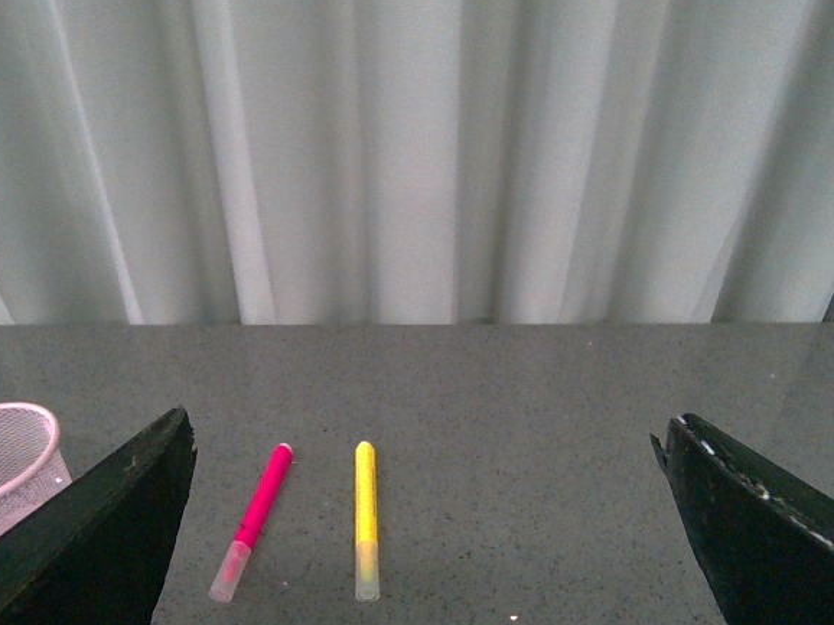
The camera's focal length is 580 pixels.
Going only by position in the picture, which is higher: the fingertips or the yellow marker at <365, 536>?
the fingertips
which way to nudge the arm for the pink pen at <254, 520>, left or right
left
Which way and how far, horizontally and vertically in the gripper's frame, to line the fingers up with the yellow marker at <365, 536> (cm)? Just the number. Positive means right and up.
[-1.4, -26.4]
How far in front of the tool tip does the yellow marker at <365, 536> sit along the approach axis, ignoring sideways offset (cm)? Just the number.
18.1
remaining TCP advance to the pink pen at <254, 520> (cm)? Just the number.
19.5
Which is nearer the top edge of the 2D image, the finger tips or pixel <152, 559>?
the finger tips
